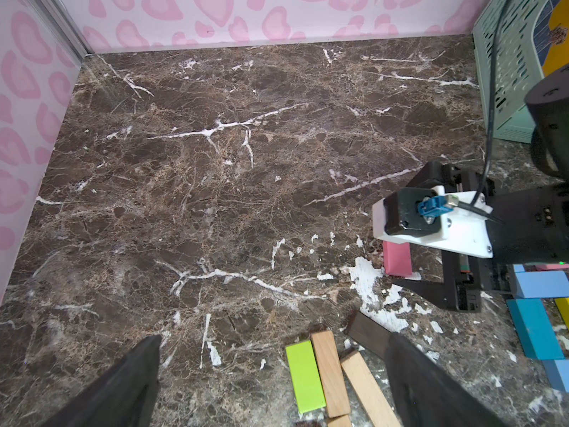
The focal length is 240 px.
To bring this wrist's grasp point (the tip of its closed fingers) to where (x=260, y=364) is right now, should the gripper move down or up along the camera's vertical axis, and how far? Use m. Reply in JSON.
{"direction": "down", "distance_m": 0.115}

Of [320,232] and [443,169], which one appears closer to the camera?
[443,169]

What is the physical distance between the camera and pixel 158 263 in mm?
315

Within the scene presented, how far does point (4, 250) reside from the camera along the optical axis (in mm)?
334

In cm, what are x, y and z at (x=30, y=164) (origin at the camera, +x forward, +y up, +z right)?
(38.3, 7.8, -43.2)

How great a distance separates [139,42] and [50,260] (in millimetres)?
430

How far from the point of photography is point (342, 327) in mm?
295

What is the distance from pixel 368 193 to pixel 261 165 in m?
0.167

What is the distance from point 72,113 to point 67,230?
21.4cm

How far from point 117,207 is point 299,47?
43.2 cm

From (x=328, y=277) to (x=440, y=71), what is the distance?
1.396 feet

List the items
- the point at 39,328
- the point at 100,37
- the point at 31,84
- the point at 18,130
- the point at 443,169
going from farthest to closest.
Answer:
the point at 100,37
the point at 31,84
the point at 18,130
the point at 39,328
the point at 443,169

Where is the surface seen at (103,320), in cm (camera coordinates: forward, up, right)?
(28.8, -12.6, -22.7)

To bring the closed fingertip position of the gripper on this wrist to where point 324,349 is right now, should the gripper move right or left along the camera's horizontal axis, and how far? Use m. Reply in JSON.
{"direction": "right", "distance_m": 0.050}

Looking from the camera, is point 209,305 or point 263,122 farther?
point 263,122

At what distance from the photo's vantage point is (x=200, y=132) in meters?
0.396

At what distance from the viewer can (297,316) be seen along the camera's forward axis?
29.8 cm

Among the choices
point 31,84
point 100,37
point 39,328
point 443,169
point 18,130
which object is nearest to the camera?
point 443,169

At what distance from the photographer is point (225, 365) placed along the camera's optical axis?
0.276 meters

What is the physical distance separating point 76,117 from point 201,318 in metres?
0.398

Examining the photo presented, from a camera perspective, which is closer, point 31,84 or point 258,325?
point 258,325

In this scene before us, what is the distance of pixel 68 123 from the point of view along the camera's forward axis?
0.396 metres

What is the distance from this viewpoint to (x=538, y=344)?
0.283 m

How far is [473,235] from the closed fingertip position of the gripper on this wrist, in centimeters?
19.8

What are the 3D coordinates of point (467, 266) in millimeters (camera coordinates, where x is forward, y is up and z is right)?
(215, -43, 158)

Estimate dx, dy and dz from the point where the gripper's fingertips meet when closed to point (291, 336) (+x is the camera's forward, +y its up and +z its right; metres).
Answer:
(0.194, -0.089, 0.012)

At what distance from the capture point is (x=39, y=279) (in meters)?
0.302
